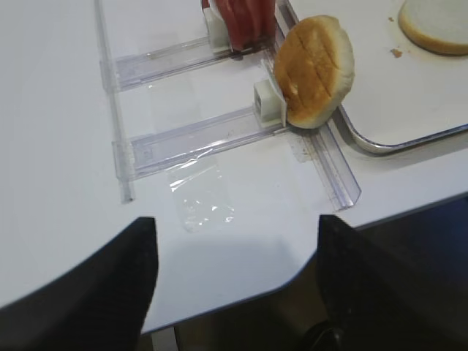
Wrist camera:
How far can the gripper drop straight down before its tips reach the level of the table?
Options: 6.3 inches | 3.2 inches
6.3 inches
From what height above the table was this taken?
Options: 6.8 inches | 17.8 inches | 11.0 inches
11.0 inches
